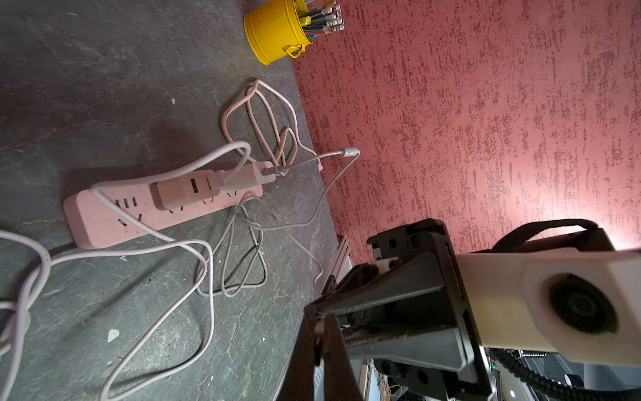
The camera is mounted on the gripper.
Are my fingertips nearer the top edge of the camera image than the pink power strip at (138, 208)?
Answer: no
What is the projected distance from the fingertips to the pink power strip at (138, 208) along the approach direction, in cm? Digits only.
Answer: 11.4
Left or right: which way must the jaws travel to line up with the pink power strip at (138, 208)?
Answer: left
